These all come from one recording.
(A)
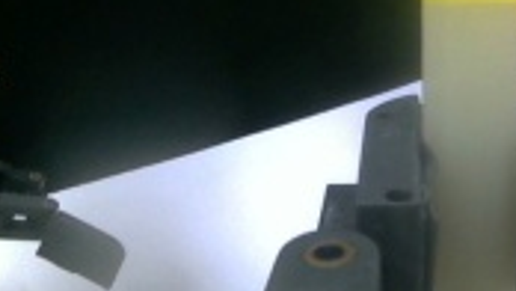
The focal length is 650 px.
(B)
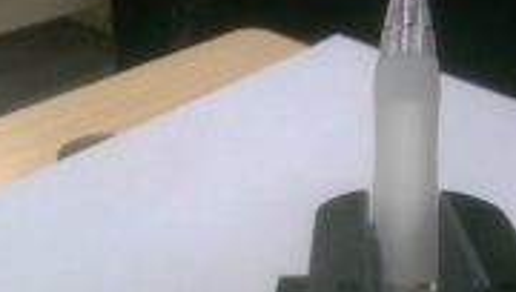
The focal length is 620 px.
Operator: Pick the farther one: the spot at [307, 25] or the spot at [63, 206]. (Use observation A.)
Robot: The spot at [307, 25]
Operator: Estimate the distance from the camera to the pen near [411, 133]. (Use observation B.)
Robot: 9.1 centimetres
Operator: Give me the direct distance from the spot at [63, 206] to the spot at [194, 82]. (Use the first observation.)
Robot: 32.6 centimetres
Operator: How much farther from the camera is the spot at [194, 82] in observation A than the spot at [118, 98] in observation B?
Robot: 30.9 centimetres
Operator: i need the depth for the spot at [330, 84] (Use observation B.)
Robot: 48.2 centimetres
